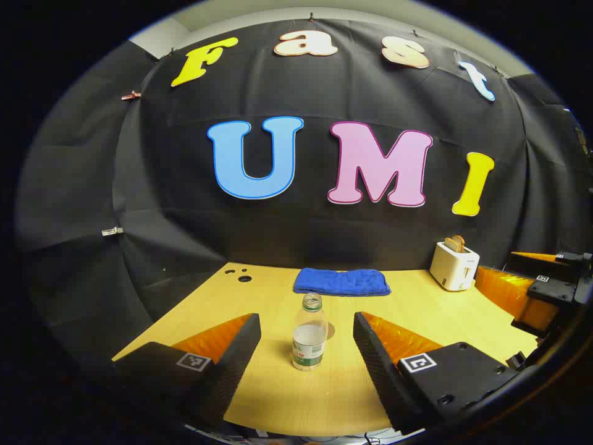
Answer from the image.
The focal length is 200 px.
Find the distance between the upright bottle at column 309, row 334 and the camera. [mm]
Around 260 millimeters.
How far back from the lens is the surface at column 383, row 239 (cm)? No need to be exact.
Around 66 centimeters.
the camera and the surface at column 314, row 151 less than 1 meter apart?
Yes.
